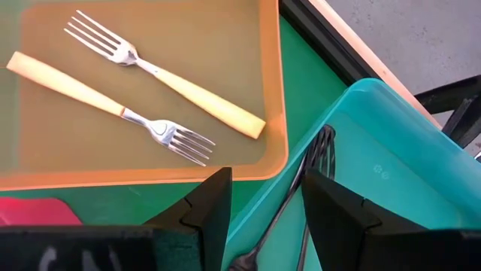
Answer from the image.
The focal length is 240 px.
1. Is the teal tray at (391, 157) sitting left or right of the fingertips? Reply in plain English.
Relative to the gripper, the teal tray at (391, 157) is on the right.
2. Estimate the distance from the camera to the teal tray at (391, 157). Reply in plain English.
In this image, the depth of the teal tray at (391, 157) is roughly 9.3 inches.
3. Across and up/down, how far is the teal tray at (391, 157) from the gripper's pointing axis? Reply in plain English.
To center the teal tray at (391, 157) on the tool axis, the gripper moves 5.2 inches to the right and 1.8 inches down.
